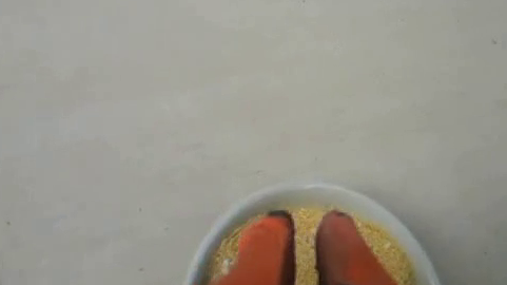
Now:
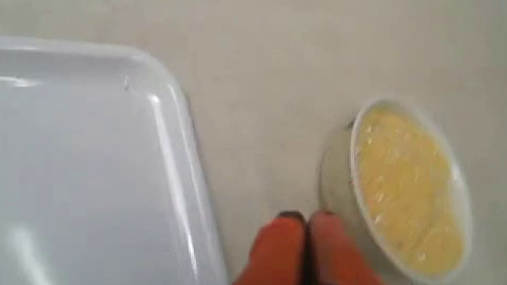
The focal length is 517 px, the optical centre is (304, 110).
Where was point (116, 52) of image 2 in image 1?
out of view
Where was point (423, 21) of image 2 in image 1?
[428, 38]
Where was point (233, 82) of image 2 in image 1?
[78, 215]
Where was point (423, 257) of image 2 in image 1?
out of view
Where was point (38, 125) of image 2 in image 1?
out of view
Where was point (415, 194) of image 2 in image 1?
out of view
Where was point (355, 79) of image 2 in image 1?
[301, 151]
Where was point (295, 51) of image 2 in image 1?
[194, 142]
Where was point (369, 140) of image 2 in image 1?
hidden
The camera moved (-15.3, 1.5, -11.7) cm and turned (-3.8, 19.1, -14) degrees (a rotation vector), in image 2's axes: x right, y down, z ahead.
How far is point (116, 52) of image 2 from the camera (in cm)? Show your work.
In image 1: out of view, so can't triangulate
Estimated depth ≈ 26.4 cm
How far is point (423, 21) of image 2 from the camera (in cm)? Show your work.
In image 1: (428, 38)
Lens distortion: small
Corrected for the turn = (428, 38) rotated by (3.8, -19.1, 14) degrees = (273, 16)
Parallax in x = 273 - 423 = -150 px
Pixels from centre = 273 - 304 = -31 px
Depth = (focal length · move right - pixels from centre · move ahead) / parallax = (517 · (-15.3) - (-31) · (-11.7)) / (-150) = (-7910.1 - 362.7) / (-150) = -8272.8 / (-150) = 55.2 cm
